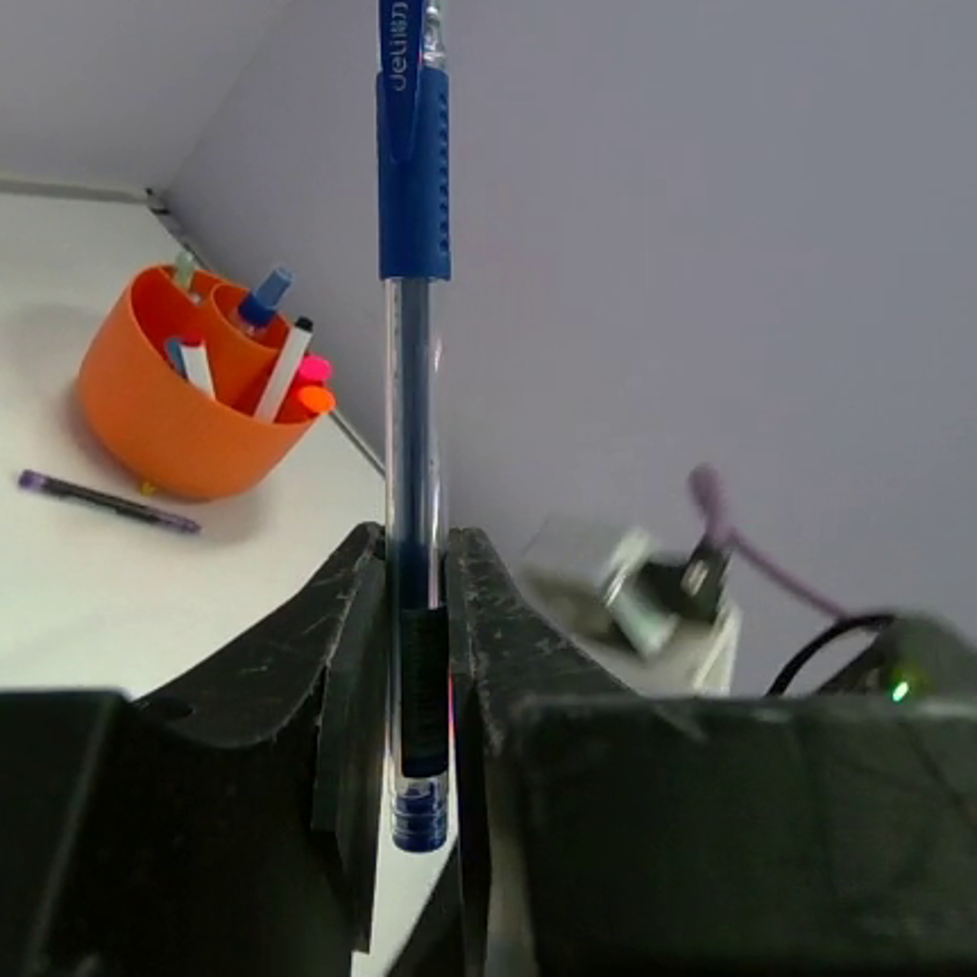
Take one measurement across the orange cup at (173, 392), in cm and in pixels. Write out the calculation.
True span ≈ 11.7 cm
Opposite edges: (97, 434), (262, 344)
Span in the image = √((262 − 97)² + (434 − 344)²) = 188 px
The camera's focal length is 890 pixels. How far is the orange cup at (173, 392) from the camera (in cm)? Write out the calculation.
Distance from the camera = focal length × true span / span in the image = 890 × 11.7 / 188 = 55.4 cm
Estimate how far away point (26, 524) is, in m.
0.490
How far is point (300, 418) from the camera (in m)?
0.582
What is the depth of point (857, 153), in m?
0.647
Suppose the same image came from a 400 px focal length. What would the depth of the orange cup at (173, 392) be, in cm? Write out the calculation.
Distance from the camera = focal length × true span / span in the image = 400 × 11.7 / 188 = 24.9 cm
